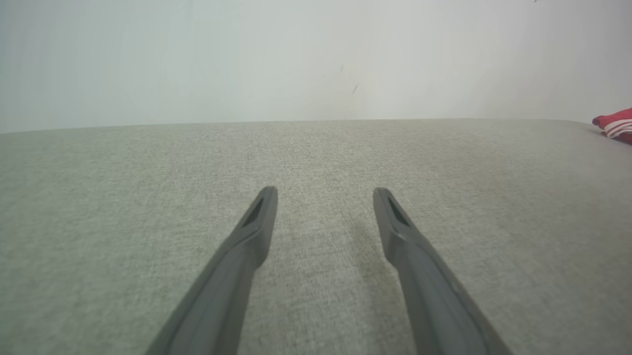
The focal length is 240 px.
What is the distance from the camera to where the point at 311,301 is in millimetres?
87

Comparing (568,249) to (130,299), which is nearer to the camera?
(130,299)

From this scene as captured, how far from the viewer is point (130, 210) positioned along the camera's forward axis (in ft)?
0.385

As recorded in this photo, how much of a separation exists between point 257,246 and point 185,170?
9.9 centimetres

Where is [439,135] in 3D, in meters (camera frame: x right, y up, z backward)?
(0.131, 0.055, -0.255)

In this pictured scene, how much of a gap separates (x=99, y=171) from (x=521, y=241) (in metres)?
0.248

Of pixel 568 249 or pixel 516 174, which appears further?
pixel 516 174

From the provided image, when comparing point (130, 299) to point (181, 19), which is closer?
point (130, 299)

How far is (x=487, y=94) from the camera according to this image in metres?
0.569

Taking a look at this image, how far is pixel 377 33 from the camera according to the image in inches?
16.62

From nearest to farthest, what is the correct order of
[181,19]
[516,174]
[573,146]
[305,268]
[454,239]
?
[305,268] → [454,239] → [516,174] → [573,146] → [181,19]

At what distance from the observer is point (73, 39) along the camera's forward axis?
30.7 cm

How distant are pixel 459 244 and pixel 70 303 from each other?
0.528 ft

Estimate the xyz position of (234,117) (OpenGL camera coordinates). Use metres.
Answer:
(-0.149, 0.126, -0.428)

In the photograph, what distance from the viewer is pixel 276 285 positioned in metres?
0.090

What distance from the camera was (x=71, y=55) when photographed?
0.315 metres

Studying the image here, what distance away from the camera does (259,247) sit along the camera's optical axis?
0.082m

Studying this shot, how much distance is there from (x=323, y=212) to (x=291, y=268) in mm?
38

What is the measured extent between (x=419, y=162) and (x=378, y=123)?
4.32 inches

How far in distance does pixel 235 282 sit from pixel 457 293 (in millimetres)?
60

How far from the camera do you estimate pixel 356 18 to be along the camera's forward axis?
400 mm

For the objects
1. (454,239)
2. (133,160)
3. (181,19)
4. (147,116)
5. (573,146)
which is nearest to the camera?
(454,239)

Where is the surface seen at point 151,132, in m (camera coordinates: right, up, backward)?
(-0.149, 0.049, -0.210)
